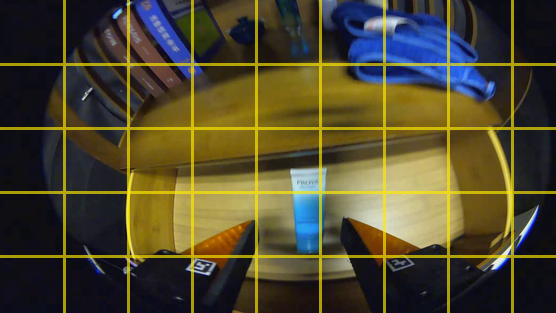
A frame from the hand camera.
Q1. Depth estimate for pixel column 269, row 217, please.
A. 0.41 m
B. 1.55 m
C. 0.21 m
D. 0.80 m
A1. C. 0.21 m

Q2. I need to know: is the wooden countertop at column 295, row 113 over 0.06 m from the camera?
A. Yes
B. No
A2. A. Yes

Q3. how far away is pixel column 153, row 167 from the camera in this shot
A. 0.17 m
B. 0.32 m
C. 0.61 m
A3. A. 0.17 m

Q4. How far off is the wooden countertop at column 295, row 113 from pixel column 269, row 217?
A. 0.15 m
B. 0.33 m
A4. A. 0.15 m

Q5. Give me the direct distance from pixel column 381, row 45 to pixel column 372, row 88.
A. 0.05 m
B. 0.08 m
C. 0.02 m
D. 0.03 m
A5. A. 0.05 m

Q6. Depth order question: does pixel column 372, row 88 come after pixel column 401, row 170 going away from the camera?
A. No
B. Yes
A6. A. No

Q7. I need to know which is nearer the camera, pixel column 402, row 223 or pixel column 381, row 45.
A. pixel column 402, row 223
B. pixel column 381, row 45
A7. B. pixel column 381, row 45

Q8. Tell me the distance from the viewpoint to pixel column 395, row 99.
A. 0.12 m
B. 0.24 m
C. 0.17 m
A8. A. 0.12 m

